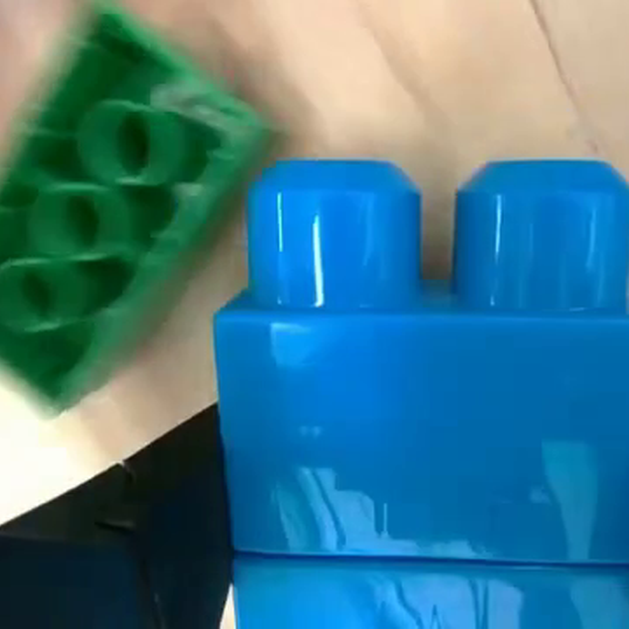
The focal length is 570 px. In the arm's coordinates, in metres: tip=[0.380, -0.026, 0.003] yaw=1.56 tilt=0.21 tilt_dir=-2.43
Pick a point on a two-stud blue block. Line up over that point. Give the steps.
Two-stud blue block: pixel (446, 402)
Where the gripper would land: (429, 418)
Offset right in the image ≈ 0.004 m
Offset up in the image ≈ 0.014 m
Image right, in the arm's axes = (cos(yaw), sin(yaw)) = (cos(1.56), sin(1.56)) = (0.011, 1.000)
Image up, in the arm's axes = (-sin(yaw), cos(yaw)) = (-1.000, 0.011)
Move = offset right × image right + offset up × image up = 0.004 × (0.011, 1.000) + 0.014 × (-1.000, 0.011) = (-0.014, 0.004) m
Target = tip + move = (0.380, -0.026) + (-0.014, 0.004) = (0.366, -0.022) m
Length of the move = √((-0.014)² + 0.004²) = 0.015 m
Lined up already (within 0.02 m)? 0.015 < 0.02, so yes
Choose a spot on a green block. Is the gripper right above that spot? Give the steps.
Green block: pixel (77, 287)
Where the gripper would land: (429, 418)
Offset right in the image ≈ -0.061 m
Offset up in the image ≈ 0.026 m
Image right, in the arm's axes = (cos(yaw), sin(yaw)) = (cos(1.56), sin(1.56)) = (0.011, 1.000)
Image up, in the arm's axes = (-sin(yaw), cos(yaw)) = (-1.000, 0.011)
Move = offset right × image right + offset up × image up = -0.061 × (0.011, 1.000) + 0.026 × (-1.000, 0.011) = (-0.027, -0.061) m
Target = tip + move = (0.380, -0.026) + (-0.027, -0.061) = (0.353, -0.087) m
Length of the move = √((-0.027)² + (-0.061)²) = 0.067 m
Lined up (within 0.02 m)? 0.067 ≥ 0.02, so no
